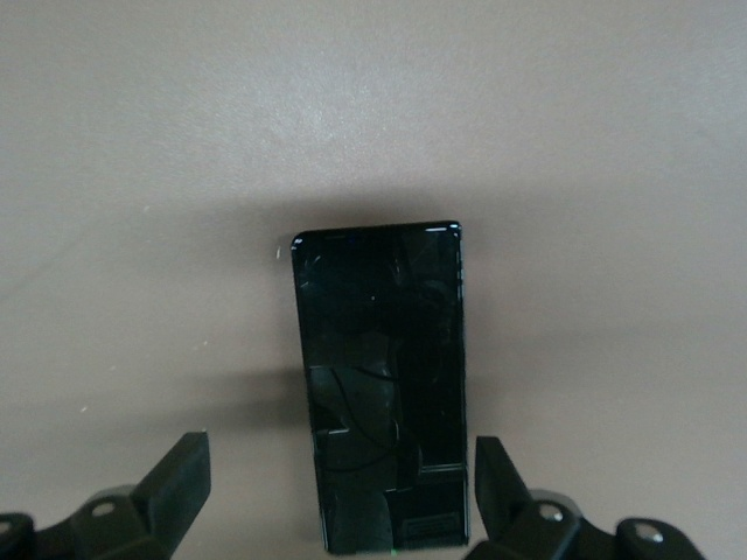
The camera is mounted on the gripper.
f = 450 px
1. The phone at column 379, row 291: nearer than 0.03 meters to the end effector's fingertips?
Nope
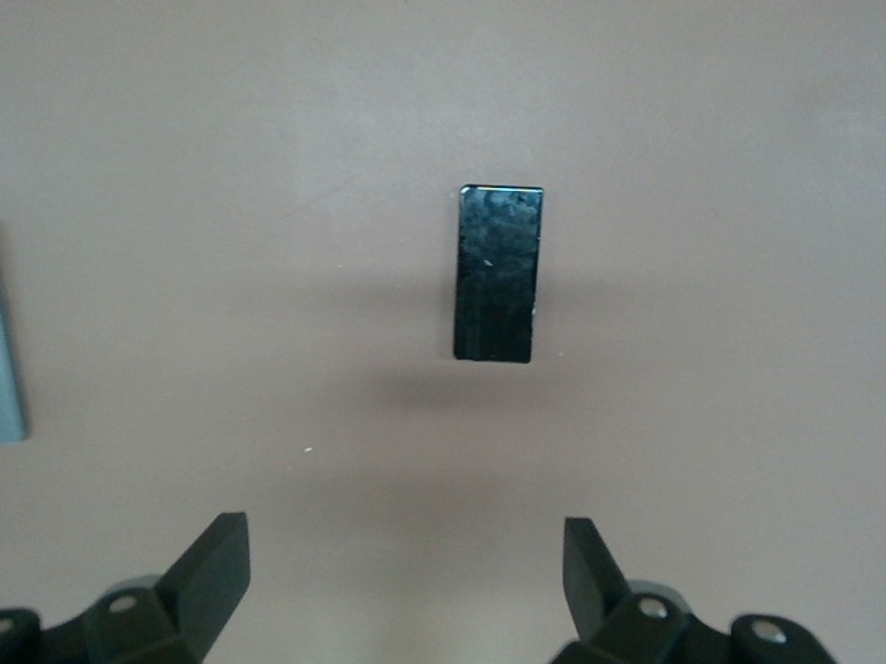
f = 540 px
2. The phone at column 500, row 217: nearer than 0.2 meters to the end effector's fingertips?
Nope
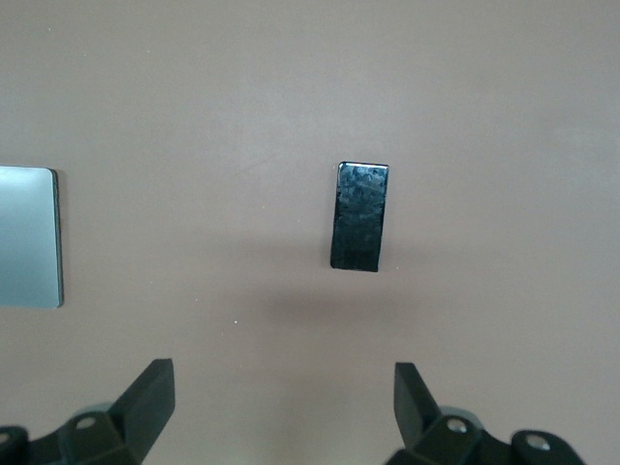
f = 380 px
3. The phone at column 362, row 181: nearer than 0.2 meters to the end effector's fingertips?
Nope
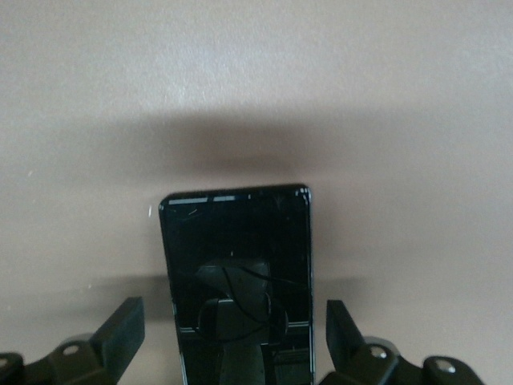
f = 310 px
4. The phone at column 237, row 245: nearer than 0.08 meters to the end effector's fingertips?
Yep
